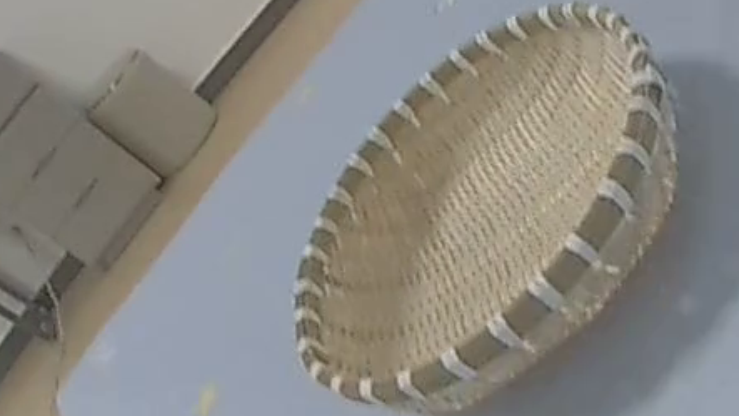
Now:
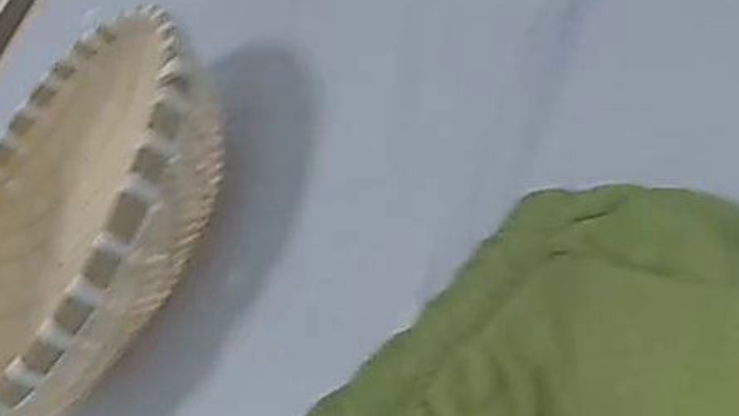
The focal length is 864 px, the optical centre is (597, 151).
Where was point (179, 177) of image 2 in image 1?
[648, 190]
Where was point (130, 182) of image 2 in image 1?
[608, 188]
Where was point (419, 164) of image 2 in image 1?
out of view
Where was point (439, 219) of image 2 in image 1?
out of view
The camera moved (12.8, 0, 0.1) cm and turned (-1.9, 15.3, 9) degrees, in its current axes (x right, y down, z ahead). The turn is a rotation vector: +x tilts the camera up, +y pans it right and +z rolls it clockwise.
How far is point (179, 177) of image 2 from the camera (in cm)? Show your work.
In image 1: (648, 190)
Lens distortion: too large to triangulate
Depth ≈ 41.7 cm
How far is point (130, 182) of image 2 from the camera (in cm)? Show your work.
In image 1: (608, 188)
Lens distortion: too large to triangulate
Depth ≈ 38.9 cm
